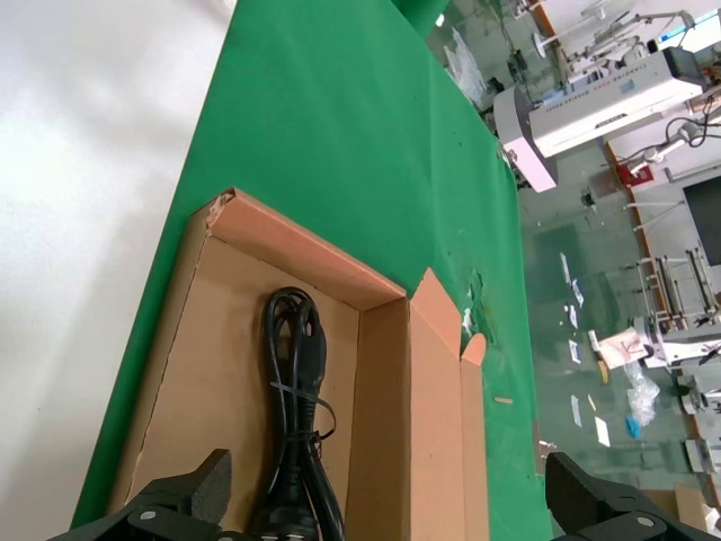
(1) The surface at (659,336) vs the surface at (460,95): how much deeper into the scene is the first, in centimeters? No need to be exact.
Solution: 392 cm
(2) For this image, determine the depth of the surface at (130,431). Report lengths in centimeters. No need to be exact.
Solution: 22 cm
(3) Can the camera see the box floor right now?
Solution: yes
